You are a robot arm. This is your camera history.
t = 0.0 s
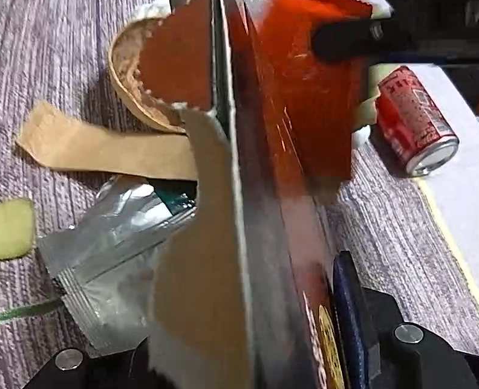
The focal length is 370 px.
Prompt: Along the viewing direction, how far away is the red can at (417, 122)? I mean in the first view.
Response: 277 mm

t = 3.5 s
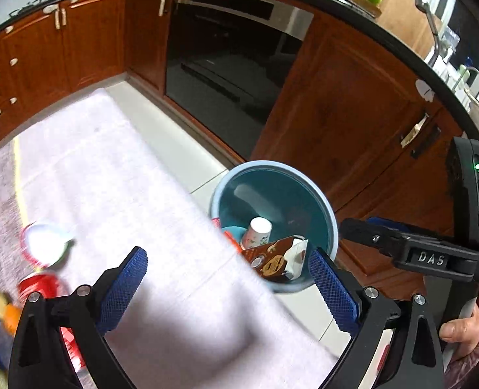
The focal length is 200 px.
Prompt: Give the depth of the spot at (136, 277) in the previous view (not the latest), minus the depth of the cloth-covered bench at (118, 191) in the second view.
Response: -36 mm

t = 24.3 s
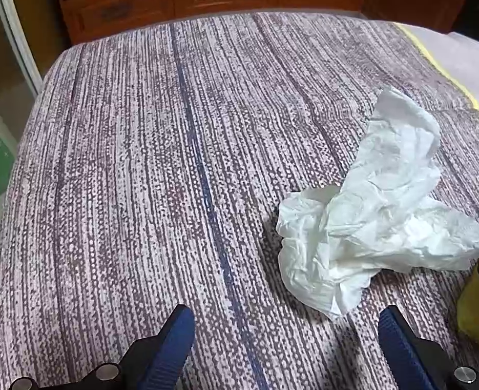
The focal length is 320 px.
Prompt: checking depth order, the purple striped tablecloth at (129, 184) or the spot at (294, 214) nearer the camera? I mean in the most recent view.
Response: The spot at (294, 214)

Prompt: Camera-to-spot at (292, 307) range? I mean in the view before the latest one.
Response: 643 mm

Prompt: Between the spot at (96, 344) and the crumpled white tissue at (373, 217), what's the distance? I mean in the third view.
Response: 128 mm

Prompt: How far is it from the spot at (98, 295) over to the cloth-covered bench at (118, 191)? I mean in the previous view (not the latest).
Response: 176 mm

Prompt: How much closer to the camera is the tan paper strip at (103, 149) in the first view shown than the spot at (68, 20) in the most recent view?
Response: 716 mm

